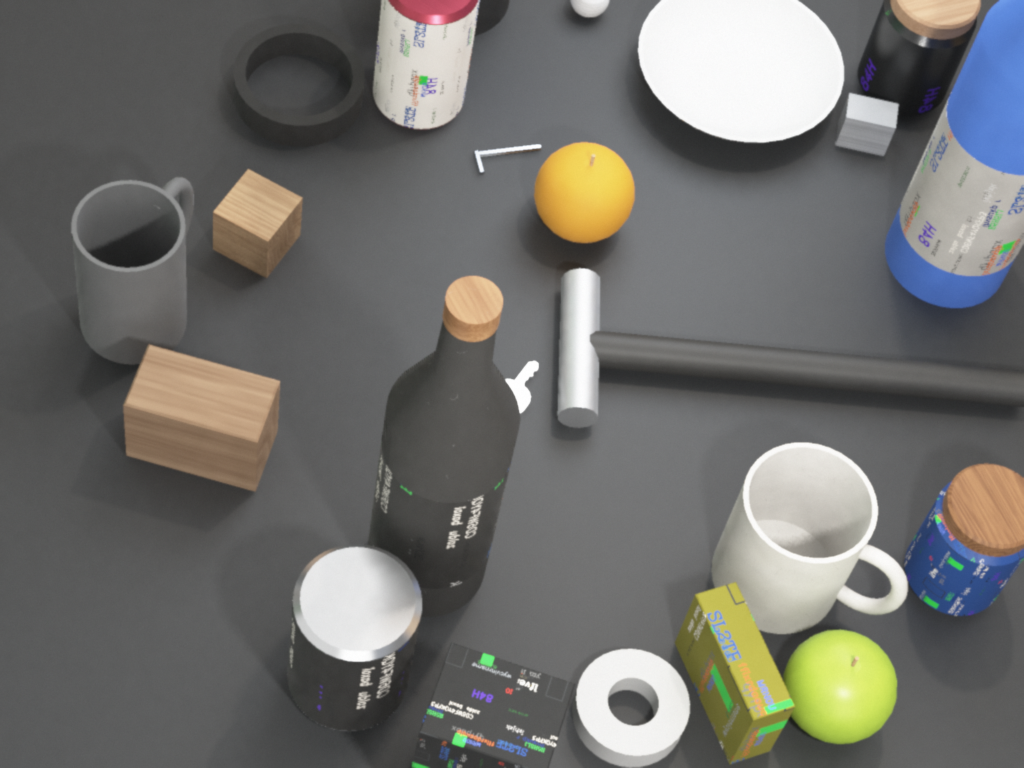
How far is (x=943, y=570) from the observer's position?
1.37m

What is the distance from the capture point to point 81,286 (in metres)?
1.39

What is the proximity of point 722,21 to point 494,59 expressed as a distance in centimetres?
17.7

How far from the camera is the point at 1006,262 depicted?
1.51 metres

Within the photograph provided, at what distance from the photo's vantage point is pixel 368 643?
1235 millimetres

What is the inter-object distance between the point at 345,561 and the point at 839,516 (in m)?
0.33

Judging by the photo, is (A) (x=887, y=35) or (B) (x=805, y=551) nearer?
(B) (x=805, y=551)

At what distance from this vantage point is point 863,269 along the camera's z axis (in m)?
1.55

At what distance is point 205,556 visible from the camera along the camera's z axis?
137.4 cm

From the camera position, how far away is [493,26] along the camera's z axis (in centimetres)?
162.8

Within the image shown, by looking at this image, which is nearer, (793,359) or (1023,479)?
(1023,479)

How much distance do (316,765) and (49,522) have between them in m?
0.23

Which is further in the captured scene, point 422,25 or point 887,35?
point 887,35

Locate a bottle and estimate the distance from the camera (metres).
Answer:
[448,453], 1.205 metres

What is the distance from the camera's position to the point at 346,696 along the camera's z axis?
127.5cm

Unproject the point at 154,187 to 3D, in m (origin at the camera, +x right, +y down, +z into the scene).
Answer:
(-0.226, -0.124, 1.385)

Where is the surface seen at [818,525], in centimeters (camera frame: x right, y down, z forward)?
(19.8, 9.1, 141.5)

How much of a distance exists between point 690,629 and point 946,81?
0.50 meters
